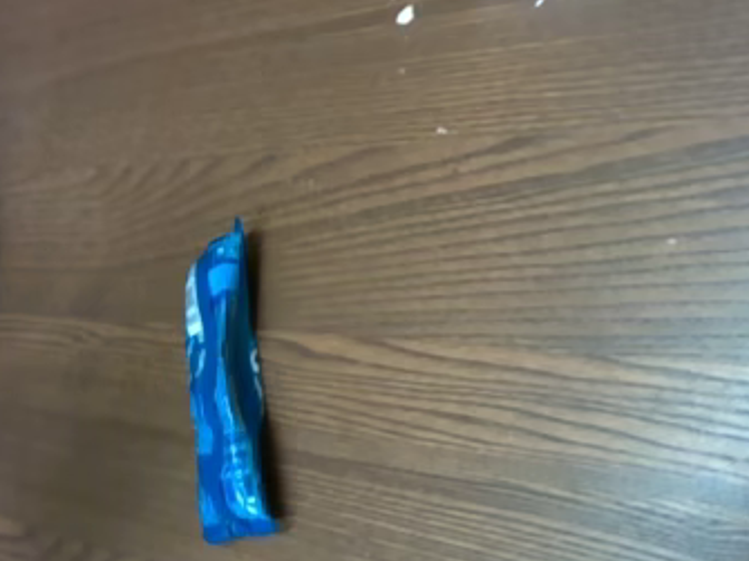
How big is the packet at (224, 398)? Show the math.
True span ≈ 18.5 cm
Endpoints: (207, 246), (241, 536)
Span in pixels = √((241 - 207)² + (536 - 246)²) = 292 px
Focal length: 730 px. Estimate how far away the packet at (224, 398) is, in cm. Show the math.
Depth = focal length · true span / span in pixels = 730 · 18.5 / 292 = 46.2 cm
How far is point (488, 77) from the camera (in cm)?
42.0
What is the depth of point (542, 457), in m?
0.377
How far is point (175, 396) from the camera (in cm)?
49.9
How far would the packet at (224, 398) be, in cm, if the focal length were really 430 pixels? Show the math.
Depth = focal length · true span / span in pixels = 430 · 18.5 / 292 = 27.2 cm
